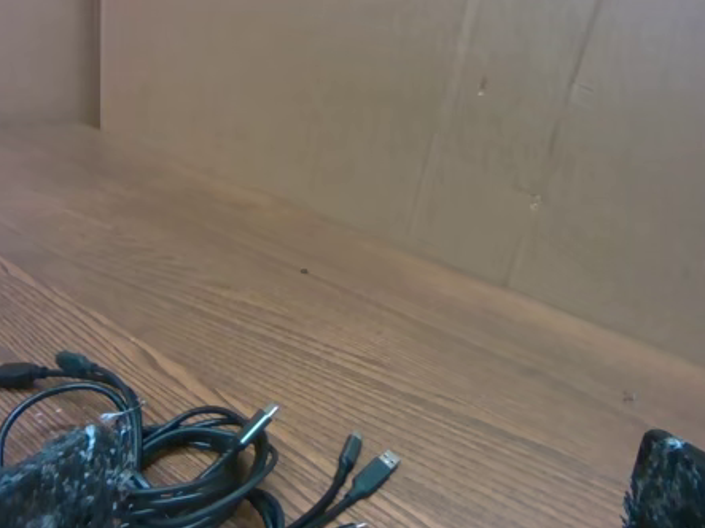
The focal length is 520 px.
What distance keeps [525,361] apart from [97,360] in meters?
0.372

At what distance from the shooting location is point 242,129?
32.25 inches

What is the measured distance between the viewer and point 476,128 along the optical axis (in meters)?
0.615

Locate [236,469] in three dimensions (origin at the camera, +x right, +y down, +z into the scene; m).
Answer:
(-0.067, 0.120, 0.305)

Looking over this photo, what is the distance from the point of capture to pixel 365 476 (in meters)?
0.329

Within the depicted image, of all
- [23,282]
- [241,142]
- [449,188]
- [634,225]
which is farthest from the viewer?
[241,142]

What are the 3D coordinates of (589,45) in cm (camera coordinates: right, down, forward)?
(25.1, -23.1, 52.7)

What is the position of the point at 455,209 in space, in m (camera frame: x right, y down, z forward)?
(0.133, -0.070, 0.656)

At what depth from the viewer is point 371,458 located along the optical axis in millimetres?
350

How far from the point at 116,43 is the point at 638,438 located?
3.248ft

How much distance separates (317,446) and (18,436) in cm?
18.3

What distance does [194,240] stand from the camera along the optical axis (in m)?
0.621

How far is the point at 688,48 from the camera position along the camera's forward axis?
1.575ft

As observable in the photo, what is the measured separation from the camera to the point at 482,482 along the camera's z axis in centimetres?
34.3

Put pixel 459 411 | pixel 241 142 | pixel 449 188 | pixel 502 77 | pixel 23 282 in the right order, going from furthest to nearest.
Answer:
pixel 241 142, pixel 449 188, pixel 502 77, pixel 23 282, pixel 459 411

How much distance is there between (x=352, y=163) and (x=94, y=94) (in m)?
0.598

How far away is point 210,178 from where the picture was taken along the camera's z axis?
33.39 inches

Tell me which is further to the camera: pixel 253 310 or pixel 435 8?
pixel 435 8

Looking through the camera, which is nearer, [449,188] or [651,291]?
[651,291]

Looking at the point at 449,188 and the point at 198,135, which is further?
the point at 198,135

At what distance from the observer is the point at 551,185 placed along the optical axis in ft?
1.914

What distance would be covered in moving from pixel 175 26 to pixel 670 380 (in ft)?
2.816

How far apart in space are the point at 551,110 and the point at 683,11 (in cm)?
15.0
